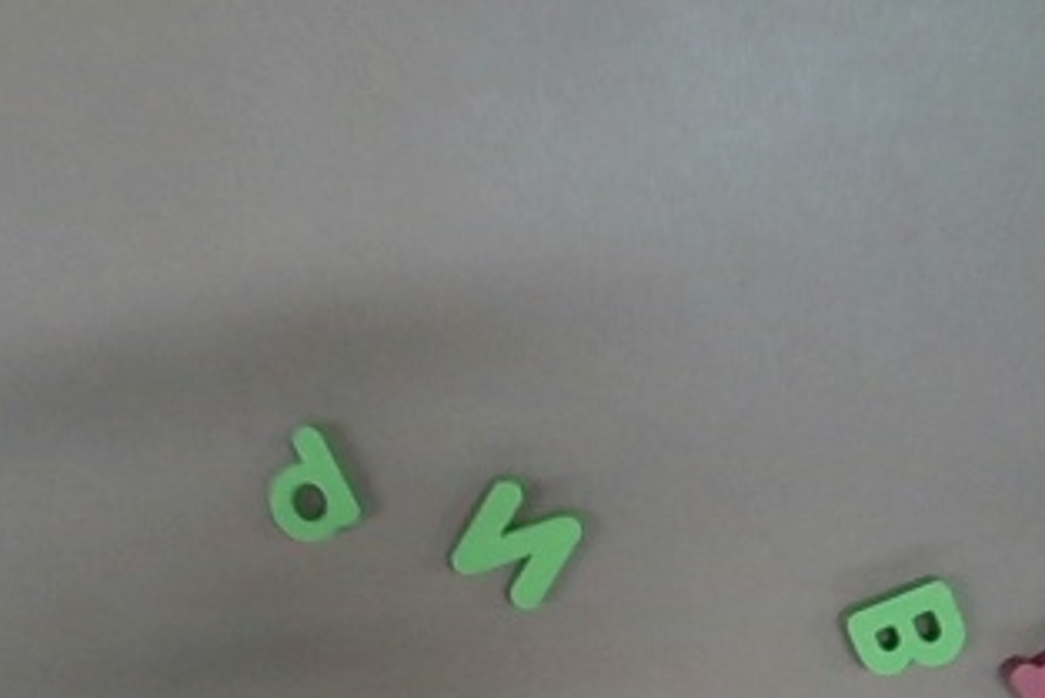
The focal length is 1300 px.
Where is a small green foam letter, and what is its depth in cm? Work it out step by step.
Location: (489, 546)
Edges: (470, 518), (561, 569)
Size in the image = √((561 - 470)² + (569 - 518)²) = 104 px
Physical size ≈ 3.1 cm
Depth = focal length × physical size / size in the image = 1300 × 3.1 / 104 = 38.8 cm
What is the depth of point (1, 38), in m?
0.373
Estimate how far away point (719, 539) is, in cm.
38.5
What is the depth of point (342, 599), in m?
0.398
